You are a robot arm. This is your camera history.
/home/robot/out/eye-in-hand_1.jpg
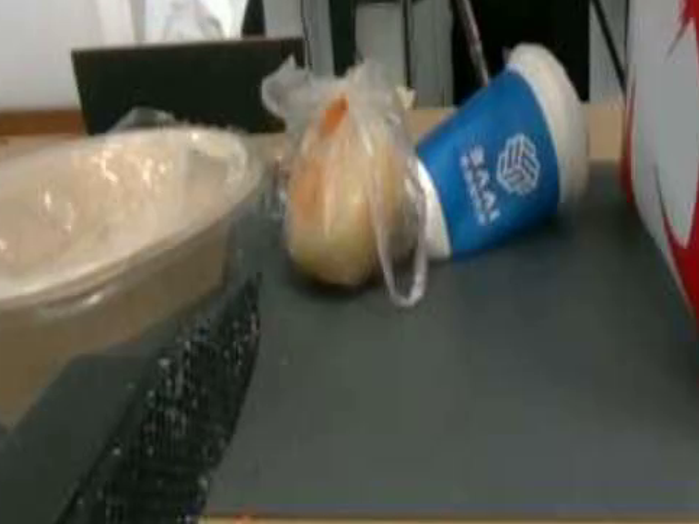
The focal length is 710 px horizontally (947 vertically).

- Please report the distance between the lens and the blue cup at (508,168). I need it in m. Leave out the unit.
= 0.433
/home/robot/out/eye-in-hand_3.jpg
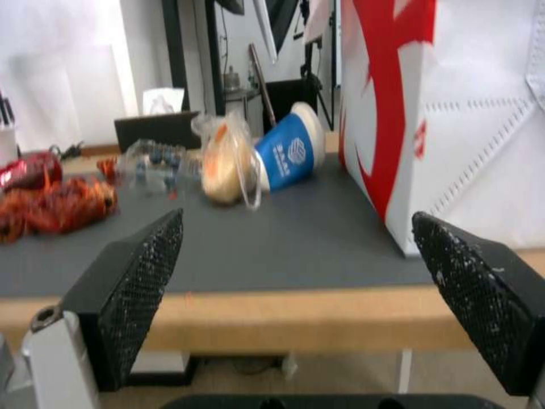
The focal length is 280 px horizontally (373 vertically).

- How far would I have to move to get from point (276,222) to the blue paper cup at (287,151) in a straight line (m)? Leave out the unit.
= 0.129
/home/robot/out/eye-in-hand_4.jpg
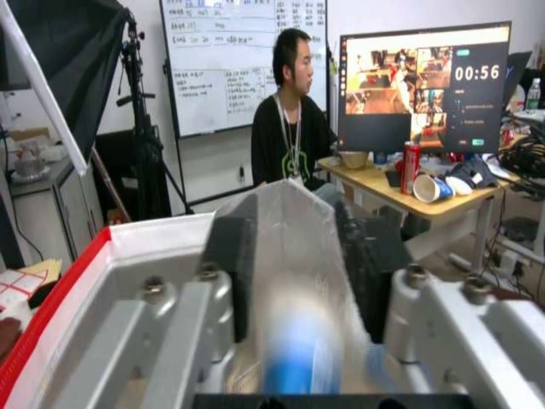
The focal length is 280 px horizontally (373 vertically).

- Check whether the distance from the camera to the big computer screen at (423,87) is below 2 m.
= yep
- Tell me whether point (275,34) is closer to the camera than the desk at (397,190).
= nope
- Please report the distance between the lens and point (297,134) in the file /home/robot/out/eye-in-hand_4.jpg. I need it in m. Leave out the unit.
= 1.663
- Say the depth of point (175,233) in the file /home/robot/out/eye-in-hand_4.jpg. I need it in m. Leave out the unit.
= 0.277
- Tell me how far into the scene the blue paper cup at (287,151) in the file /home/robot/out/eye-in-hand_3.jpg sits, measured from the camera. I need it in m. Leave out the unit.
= 0.423
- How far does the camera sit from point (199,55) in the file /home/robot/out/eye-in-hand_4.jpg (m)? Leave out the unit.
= 2.123
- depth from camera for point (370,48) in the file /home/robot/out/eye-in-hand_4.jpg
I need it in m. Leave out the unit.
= 1.087
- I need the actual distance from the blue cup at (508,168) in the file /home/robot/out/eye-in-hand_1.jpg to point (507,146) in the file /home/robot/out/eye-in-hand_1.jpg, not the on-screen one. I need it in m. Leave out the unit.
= 0.010
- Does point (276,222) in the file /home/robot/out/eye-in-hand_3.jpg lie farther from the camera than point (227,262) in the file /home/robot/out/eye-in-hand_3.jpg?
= yep
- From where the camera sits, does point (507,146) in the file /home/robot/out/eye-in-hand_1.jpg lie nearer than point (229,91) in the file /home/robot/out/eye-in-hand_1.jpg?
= yep
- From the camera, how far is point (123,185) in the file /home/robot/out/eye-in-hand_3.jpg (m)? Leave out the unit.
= 0.512
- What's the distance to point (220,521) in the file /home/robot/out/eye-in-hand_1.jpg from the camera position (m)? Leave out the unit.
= 0.259
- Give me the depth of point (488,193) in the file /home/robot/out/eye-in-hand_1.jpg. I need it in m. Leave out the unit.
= 0.433
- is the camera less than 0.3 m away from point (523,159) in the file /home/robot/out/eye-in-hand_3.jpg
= yep
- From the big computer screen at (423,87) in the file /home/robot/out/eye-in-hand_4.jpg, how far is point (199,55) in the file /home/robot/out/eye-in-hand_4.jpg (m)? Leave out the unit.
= 1.642
